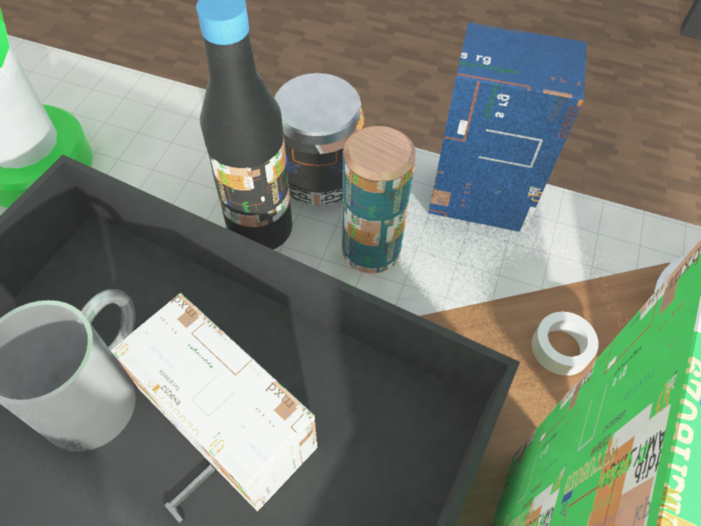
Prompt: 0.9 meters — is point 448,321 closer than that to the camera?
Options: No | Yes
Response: Yes

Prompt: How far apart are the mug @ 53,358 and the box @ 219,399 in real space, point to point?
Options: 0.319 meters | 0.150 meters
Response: 0.150 meters

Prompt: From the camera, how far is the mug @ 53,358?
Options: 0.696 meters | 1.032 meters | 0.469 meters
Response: 0.469 meters

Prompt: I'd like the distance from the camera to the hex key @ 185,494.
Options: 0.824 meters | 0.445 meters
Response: 0.445 meters

